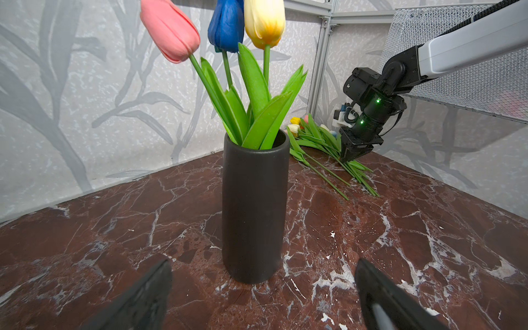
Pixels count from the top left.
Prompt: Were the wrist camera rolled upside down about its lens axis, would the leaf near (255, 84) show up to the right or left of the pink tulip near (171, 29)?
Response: Left

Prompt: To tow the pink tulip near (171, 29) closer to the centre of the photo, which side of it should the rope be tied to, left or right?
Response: Right

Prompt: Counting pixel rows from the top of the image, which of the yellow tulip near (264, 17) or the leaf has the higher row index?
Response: The leaf

